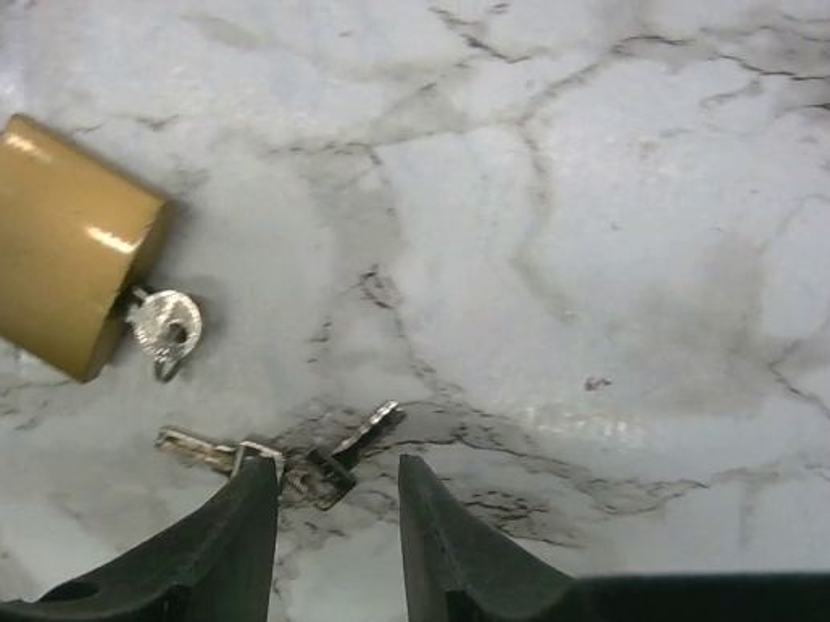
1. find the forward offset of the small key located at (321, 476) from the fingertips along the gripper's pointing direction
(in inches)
0.9 in
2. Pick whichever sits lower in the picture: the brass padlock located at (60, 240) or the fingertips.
the fingertips
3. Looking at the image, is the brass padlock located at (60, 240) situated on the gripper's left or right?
left
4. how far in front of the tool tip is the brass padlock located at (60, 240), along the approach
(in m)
0.053 m
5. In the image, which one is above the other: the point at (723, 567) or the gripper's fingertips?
the gripper's fingertips
